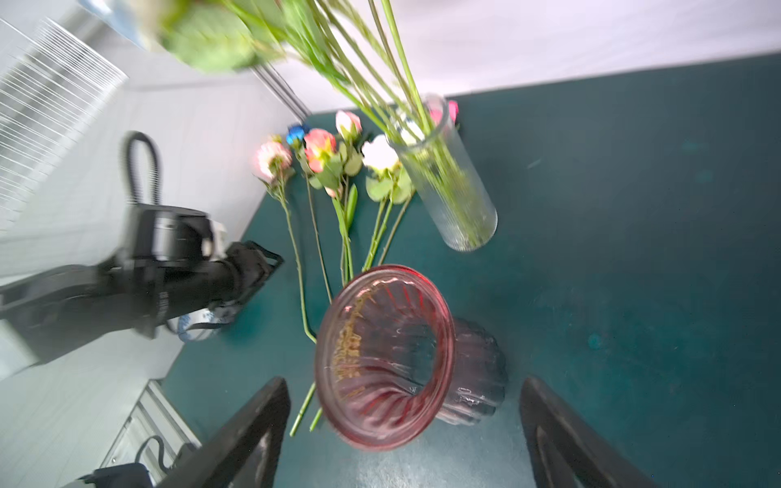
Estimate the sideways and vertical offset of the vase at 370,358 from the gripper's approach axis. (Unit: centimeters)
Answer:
left: 2.2; down: 7.5
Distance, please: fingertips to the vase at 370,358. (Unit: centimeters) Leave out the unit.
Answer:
11.1
